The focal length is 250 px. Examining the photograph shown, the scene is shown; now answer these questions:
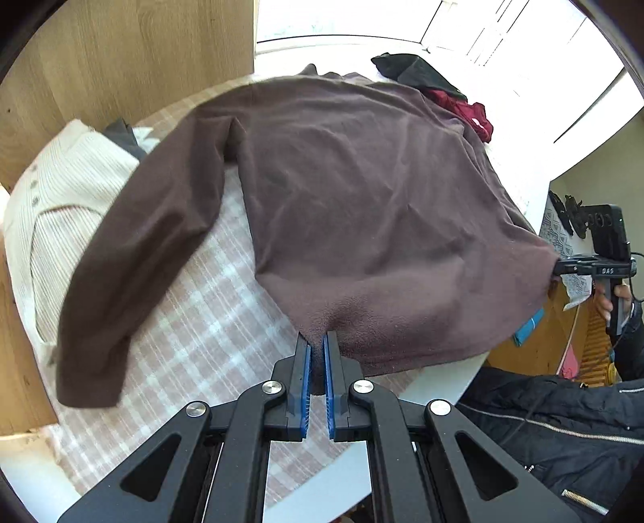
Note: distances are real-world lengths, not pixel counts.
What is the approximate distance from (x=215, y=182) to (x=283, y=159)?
0.08 metres

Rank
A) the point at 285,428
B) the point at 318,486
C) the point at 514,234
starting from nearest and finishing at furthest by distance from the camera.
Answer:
the point at 285,428 < the point at 318,486 < the point at 514,234

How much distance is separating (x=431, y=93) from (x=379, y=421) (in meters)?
0.59

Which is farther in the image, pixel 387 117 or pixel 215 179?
pixel 387 117

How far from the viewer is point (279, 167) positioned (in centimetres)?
25.4

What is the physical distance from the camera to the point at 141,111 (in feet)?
0.93

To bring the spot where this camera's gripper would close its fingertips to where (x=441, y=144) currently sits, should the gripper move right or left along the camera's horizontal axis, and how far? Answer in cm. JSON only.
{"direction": "right", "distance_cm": 18.9}

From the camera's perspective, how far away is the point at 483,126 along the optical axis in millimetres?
396

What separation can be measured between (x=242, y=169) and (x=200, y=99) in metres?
0.26

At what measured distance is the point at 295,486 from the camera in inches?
7.74

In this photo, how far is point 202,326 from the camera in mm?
220

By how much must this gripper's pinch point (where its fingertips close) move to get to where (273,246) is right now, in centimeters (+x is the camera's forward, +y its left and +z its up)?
(9.2, 4.2, 5.9)

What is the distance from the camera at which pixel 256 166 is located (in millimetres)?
251

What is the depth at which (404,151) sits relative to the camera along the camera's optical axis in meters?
0.29

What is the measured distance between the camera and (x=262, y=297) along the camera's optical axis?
238 millimetres

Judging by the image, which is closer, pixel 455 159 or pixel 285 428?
pixel 285 428

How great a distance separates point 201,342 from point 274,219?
0.14m

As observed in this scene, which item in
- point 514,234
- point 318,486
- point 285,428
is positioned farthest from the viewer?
point 514,234

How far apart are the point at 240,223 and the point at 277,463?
261 millimetres

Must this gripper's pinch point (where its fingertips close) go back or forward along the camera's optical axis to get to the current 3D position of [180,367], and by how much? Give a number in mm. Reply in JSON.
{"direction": "forward", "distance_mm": 75}

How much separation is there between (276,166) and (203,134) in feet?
0.36

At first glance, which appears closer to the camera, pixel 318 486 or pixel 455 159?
pixel 318 486

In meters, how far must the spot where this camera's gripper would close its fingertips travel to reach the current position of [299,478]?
0.20

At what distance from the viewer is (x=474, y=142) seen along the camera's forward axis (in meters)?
0.35

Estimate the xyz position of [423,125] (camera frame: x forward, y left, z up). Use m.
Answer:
(0.321, -0.168, 0.237)

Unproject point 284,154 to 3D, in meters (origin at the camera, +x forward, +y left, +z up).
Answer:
(0.263, 0.040, 0.138)

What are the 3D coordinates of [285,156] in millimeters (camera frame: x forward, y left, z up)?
(262, 39, 135)
